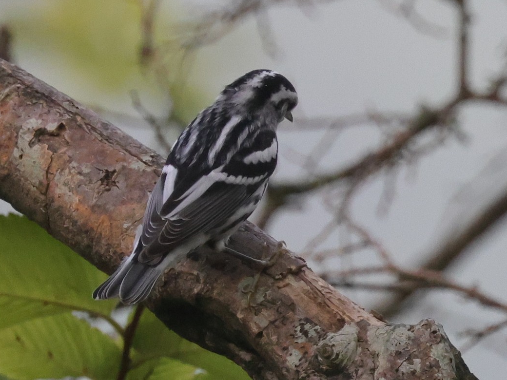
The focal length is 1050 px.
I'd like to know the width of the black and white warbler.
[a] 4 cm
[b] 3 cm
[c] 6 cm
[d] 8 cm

[a]

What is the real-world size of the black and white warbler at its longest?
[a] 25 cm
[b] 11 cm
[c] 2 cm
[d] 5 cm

[b]

